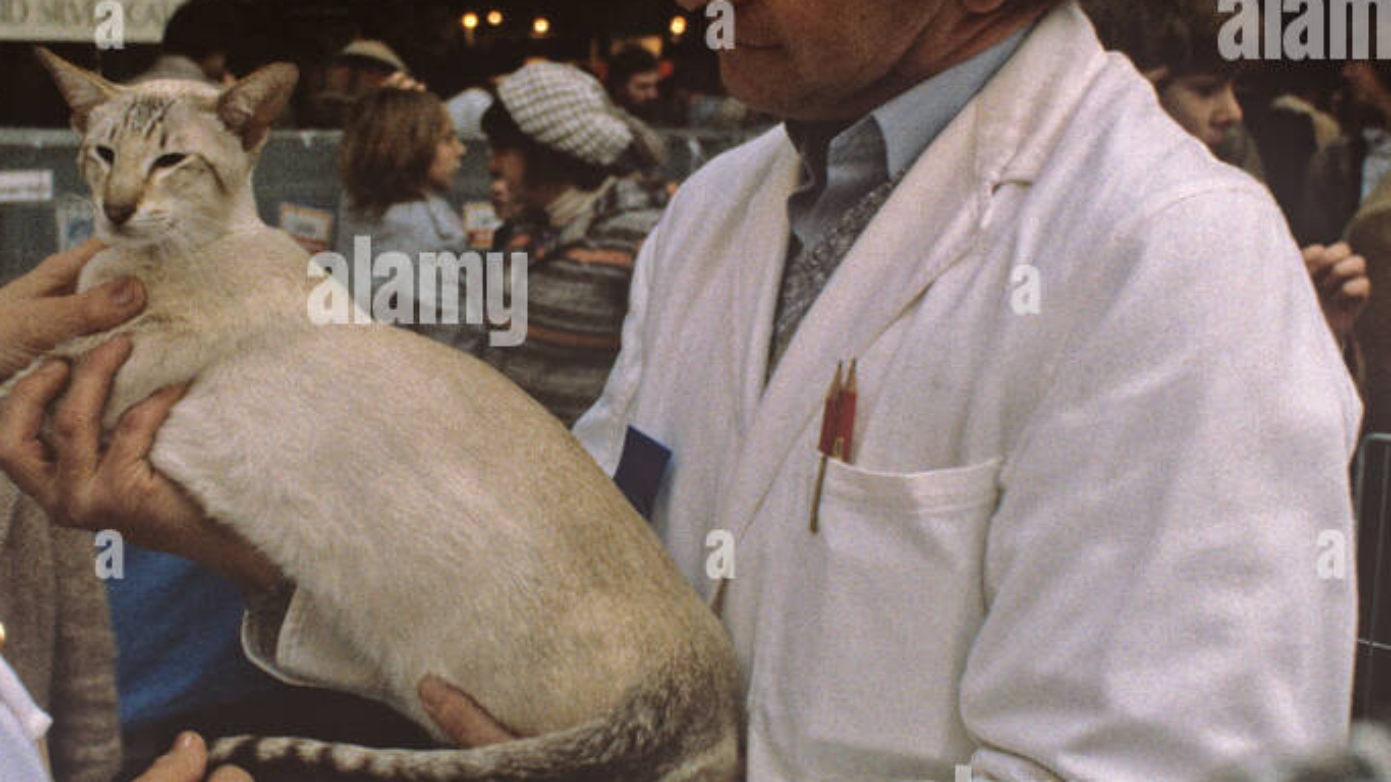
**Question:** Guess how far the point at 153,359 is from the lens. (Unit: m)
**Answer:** The point at 153,359 sits about 1.260m away.

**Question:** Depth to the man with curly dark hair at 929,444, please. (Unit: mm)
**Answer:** 914mm.

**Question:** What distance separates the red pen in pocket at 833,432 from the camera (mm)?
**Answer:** Close to 936mm.

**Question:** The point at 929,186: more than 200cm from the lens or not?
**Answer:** Nope.

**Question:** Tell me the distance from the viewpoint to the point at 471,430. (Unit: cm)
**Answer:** Roughly 114.4cm.

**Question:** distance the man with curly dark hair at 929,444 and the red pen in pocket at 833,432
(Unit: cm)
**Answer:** 4.3cm or so.

